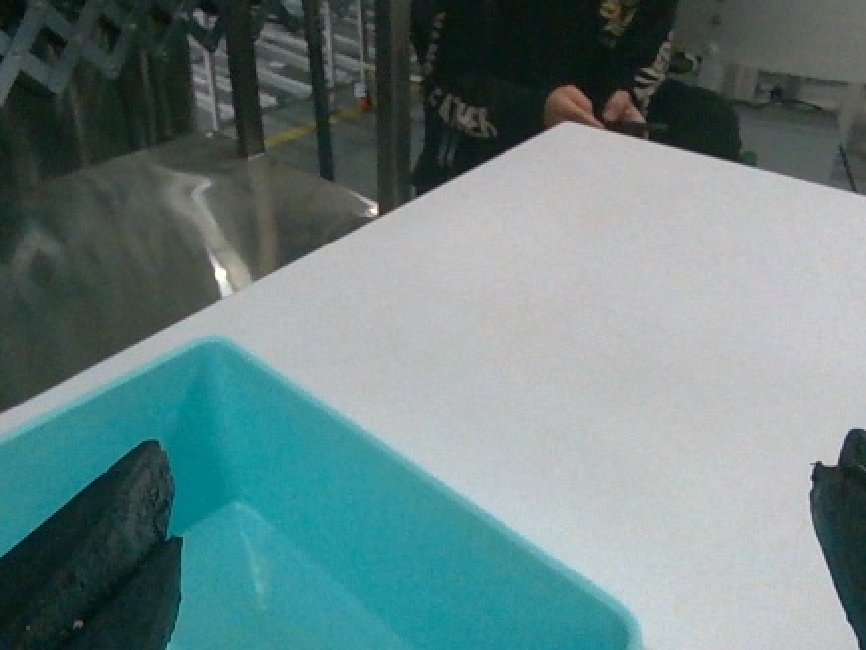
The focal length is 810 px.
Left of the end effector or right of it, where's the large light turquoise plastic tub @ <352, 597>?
Looks like left.

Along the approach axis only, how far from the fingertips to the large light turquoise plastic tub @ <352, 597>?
16.5 cm ahead.

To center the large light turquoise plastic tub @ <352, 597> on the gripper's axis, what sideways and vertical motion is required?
Move the gripper 4.5 cm left and 24.4 cm down.

